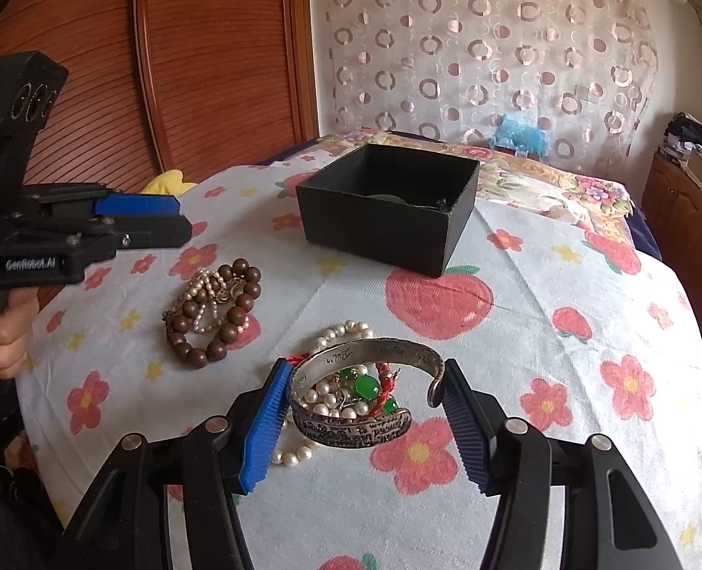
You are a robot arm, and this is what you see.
What's the straight distance from the surface at (411, 369) over to the surface at (604, 364)?
About 13.7 cm.
Distance of the surface at (604, 200) from the lens?
About 86.2 cm.
dist the surface at (478, 45) to the surface at (604, 200)?
About 125.9 cm.
the depth at the surface at (604, 364)?
About 14.8 cm.
